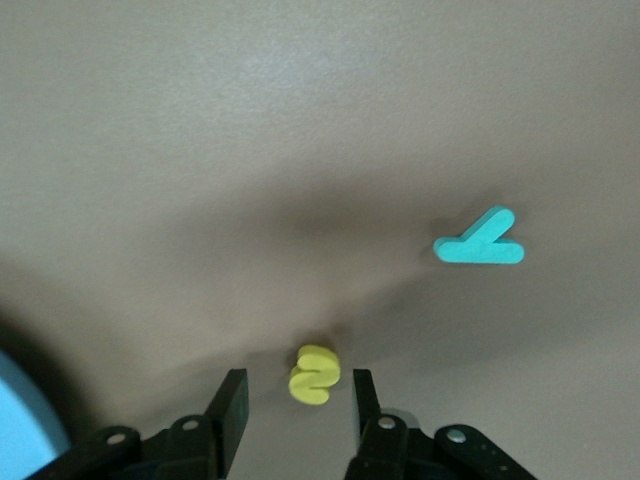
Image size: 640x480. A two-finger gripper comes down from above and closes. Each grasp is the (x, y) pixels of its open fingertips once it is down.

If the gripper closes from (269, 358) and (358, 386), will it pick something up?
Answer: Yes

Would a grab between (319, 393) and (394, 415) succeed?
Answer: No

